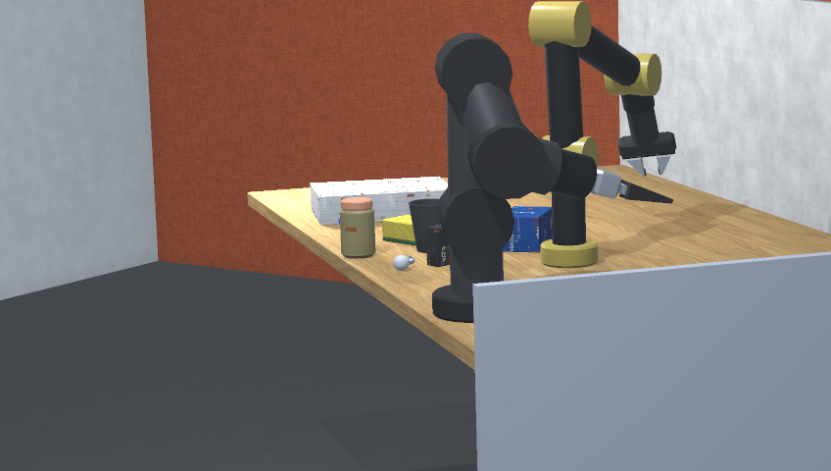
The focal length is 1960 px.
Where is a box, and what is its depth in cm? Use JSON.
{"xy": [529, 229], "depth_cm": 342.3}
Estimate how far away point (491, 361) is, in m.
2.681
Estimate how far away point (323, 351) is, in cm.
584.1
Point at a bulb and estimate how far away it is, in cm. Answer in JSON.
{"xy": [403, 262], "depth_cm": 329.0}
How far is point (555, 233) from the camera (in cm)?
330.4
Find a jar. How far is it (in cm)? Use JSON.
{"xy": [357, 228], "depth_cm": 340.6}
